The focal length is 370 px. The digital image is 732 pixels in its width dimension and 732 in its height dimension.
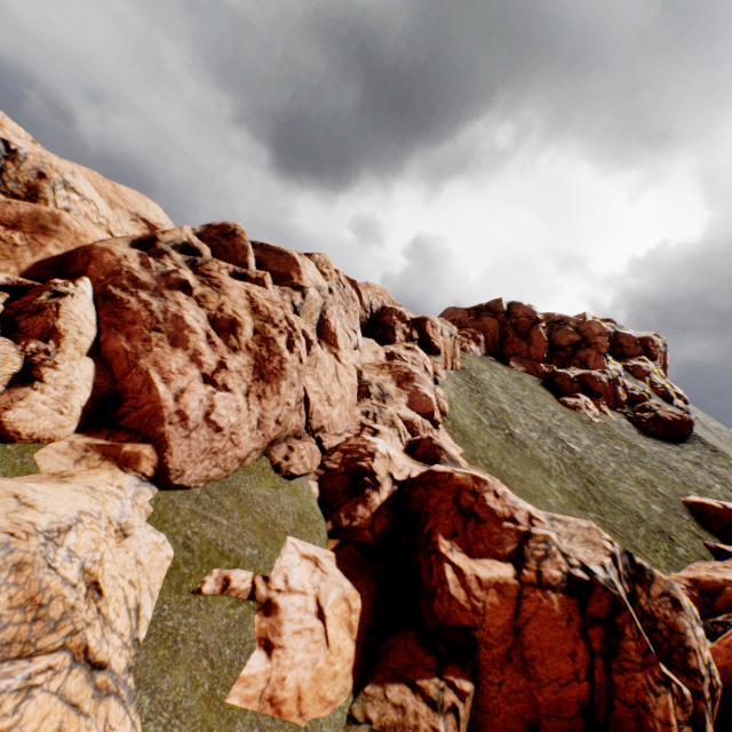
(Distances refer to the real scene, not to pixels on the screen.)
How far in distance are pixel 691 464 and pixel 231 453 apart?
176 feet

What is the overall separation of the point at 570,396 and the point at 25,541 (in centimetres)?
5943

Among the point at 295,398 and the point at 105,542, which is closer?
the point at 105,542

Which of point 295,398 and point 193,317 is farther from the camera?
point 295,398

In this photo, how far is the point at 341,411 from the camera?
17953mm

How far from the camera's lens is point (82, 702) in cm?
508

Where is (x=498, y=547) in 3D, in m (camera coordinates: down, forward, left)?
(5.60, 11.31, -4.08)

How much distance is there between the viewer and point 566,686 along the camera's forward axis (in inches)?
370

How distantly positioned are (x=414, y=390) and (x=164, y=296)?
18458mm

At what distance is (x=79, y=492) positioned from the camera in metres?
7.00

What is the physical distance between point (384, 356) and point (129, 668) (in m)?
28.8

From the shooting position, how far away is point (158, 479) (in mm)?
9344

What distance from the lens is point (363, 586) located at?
10570 mm

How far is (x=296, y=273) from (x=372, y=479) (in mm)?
10478

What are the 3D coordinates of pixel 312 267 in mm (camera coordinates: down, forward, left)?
(-5204, 19250, 2797)

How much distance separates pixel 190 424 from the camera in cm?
1000

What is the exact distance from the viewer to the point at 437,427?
27656 millimetres

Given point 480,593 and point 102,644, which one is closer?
point 102,644

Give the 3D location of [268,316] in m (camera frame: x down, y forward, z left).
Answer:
(-1.82, 13.36, 3.57)

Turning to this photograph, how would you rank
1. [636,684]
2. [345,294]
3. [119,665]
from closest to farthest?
[119,665] → [636,684] → [345,294]

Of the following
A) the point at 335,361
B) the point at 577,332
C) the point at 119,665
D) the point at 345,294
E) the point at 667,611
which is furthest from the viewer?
the point at 577,332

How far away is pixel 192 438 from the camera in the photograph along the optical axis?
10.0 m

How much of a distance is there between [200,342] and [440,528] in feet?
31.0
